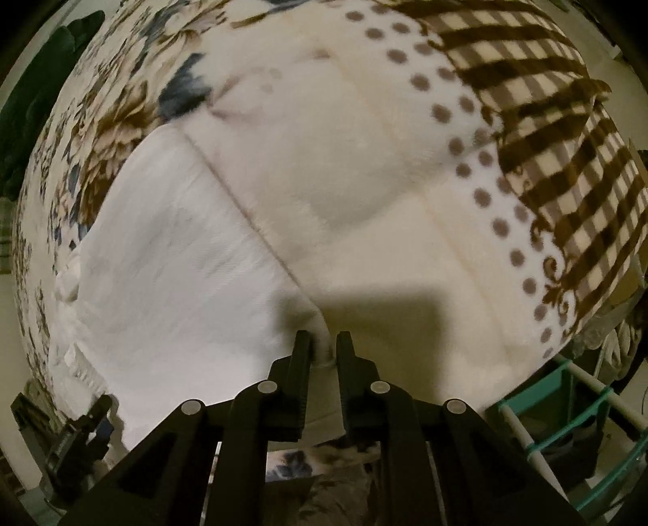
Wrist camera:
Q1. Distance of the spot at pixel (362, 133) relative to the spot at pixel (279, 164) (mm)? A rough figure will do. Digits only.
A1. 52

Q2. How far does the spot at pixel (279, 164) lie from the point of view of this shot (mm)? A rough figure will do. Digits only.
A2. 135

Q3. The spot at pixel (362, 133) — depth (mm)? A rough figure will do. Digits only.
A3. 125

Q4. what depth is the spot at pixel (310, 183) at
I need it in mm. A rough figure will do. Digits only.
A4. 138

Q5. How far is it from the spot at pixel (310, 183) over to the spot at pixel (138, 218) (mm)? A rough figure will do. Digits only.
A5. 114

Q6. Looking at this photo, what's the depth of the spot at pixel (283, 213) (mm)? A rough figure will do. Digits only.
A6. 145

